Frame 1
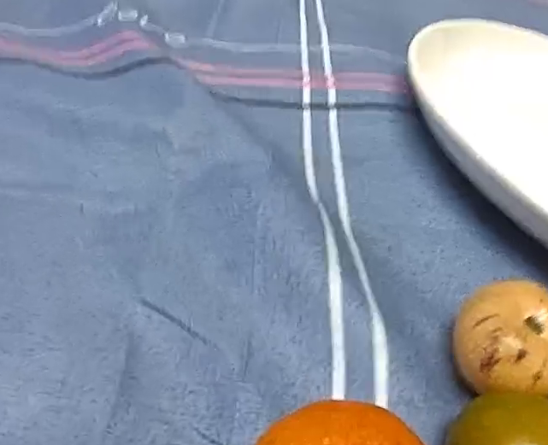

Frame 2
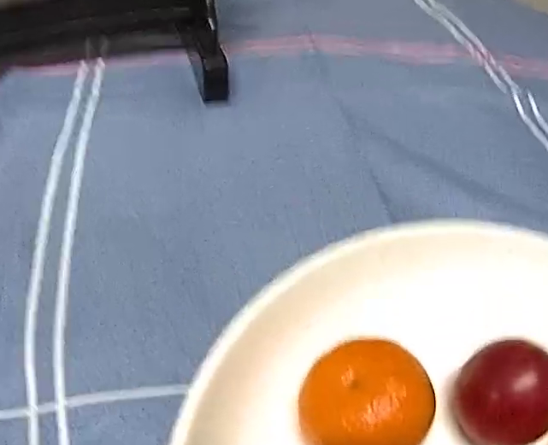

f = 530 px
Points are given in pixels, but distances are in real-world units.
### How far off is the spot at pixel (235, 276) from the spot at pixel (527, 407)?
The segment joining the spot at pixel (527, 407) and the spot at pixel (235, 276) has a length of 13.3 cm.

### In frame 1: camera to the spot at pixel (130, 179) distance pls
The spot at pixel (130, 179) appears at a camera distance of 21.1 cm.

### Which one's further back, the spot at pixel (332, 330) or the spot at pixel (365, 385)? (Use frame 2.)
Comparing how far the spot at pixel (332, 330) and the spot at pixel (365, 385) are from the camera, the farther is the spot at pixel (332, 330).

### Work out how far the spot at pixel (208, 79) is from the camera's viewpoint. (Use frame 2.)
The distance between the camera and the spot at pixel (208, 79) comes out to 33.8 cm.

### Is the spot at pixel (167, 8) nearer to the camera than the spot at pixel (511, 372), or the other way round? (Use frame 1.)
Of the spot at pixel (511, 372) and the spot at pixel (167, 8), the lower depth value goes to the spot at pixel (511, 372).

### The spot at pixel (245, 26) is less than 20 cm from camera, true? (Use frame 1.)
no

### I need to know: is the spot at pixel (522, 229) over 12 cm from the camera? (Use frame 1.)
yes

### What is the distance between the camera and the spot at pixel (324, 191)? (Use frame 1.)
In camera coordinates, the spot at pixel (324, 191) has a depth of 22.7 cm.

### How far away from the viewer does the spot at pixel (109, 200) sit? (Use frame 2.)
As far as I can tell, the spot at pixel (109, 200) is 26.3 cm from the camera.

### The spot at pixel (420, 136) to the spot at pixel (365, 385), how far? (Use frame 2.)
The spot at pixel (365, 385) lies at a distance from the spot at pixel (420, 136) of about 20.7 cm.

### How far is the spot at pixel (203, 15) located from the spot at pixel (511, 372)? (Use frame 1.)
The distance of the spot at pixel (203, 15) from the spot at pixel (511, 372) is about 30.6 cm.

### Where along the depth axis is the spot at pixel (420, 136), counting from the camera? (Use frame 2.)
The spot at pixel (420, 136) is at a depth of 31.8 cm.

